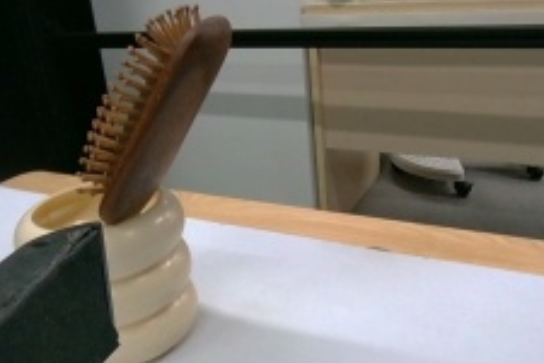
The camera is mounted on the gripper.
**What's the z-distance of the brush located at x=158, y=93 from the camera? Tell me briefly.**
About 0.252 meters.

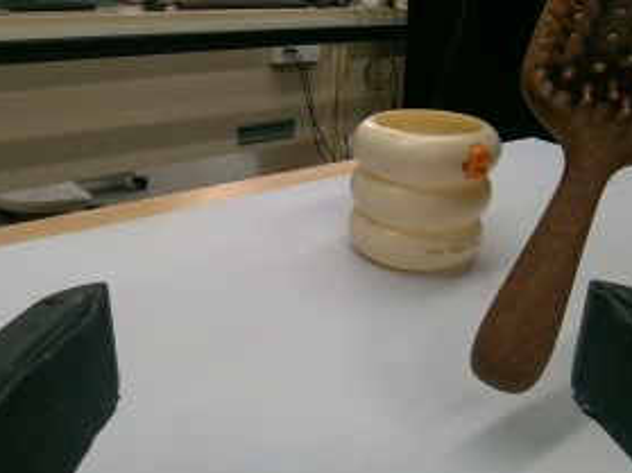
**What's the z-distance of the cup located at x=424, y=150 from the camera? Tell me briefly.**
About 0.308 meters.

